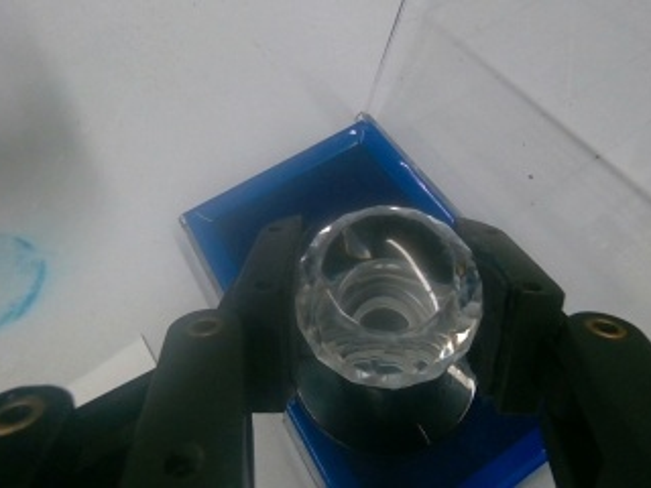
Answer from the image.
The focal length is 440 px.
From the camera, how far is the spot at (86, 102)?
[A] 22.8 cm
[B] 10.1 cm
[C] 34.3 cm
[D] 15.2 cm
[A] 22.8 cm

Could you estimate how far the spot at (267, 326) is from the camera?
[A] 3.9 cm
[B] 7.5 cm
[B] 7.5 cm

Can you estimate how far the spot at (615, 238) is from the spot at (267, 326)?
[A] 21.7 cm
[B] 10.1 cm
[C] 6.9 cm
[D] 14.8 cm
[D] 14.8 cm

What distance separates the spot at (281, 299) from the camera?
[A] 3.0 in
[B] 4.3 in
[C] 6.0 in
[A] 3.0 in

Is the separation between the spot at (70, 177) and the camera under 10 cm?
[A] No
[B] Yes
[A] No

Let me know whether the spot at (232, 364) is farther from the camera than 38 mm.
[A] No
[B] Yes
[B] Yes

